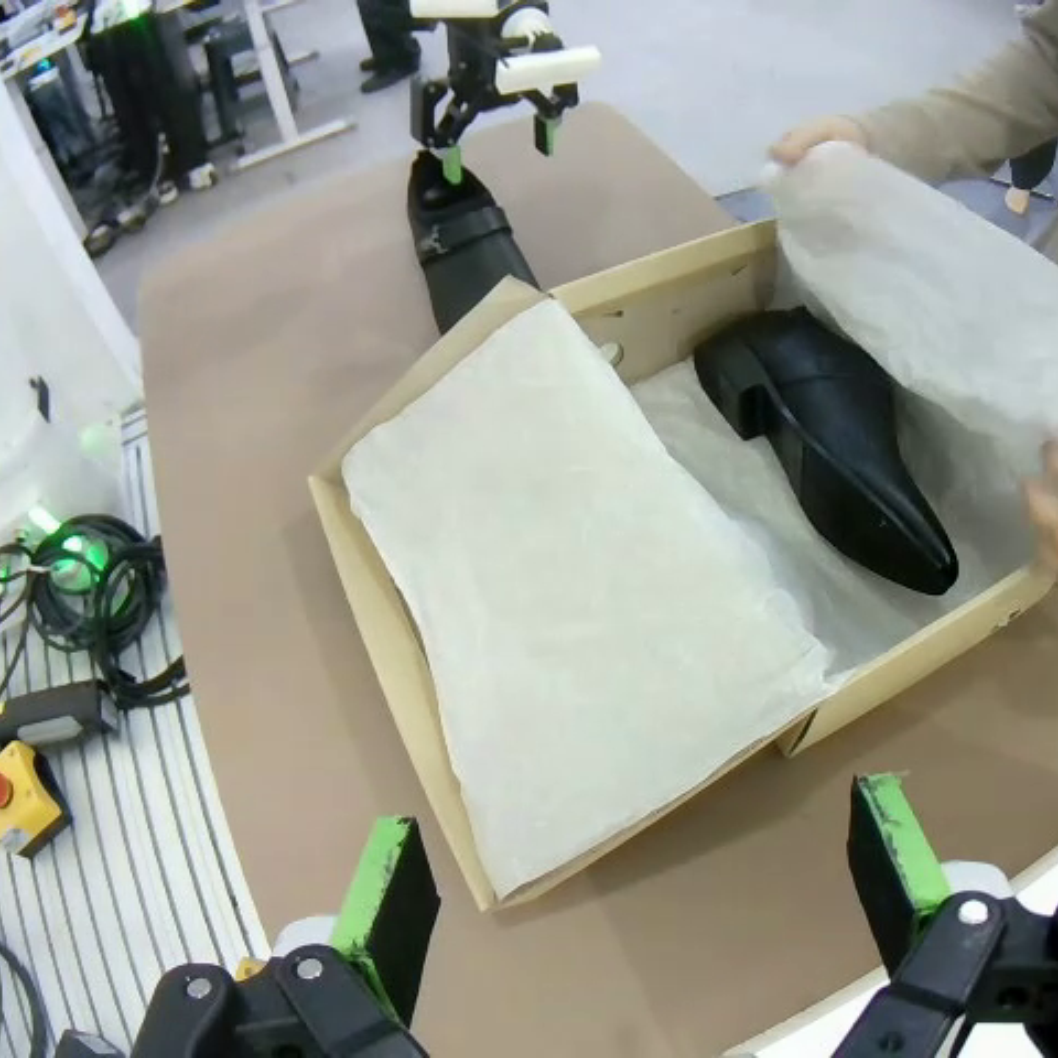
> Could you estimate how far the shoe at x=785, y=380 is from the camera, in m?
The distance from the camera to the shoe at x=785, y=380 is 0.529 meters.
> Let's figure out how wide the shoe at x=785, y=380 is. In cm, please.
A gripper closing on the shoe at x=785, y=380 needs an opening of about 8.7 centimeters.
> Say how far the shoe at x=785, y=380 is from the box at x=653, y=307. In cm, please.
The distance of the shoe at x=785, y=380 from the box at x=653, y=307 is about 12.4 centimeters.
